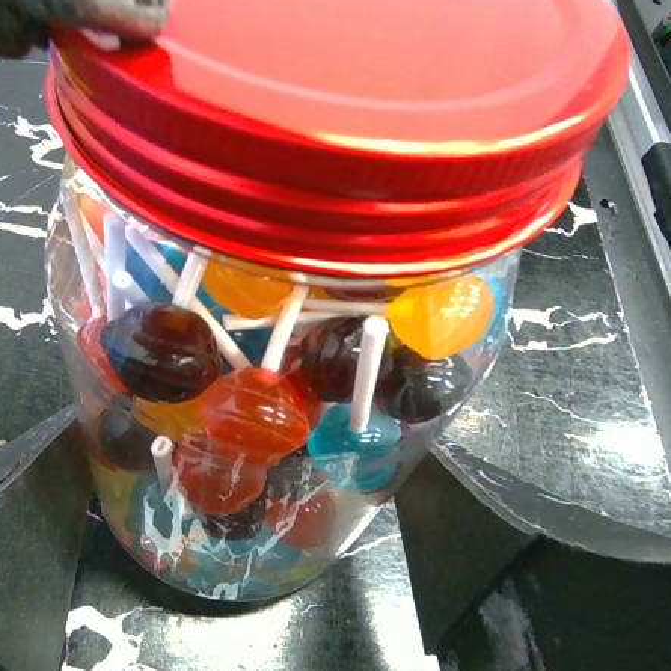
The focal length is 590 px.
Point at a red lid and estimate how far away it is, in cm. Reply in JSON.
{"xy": [347, 128], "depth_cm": 5.0}
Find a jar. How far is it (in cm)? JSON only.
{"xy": [306, 193], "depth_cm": 5.4}
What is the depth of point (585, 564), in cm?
6.5
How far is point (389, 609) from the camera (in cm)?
15.7
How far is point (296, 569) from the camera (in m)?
0.13
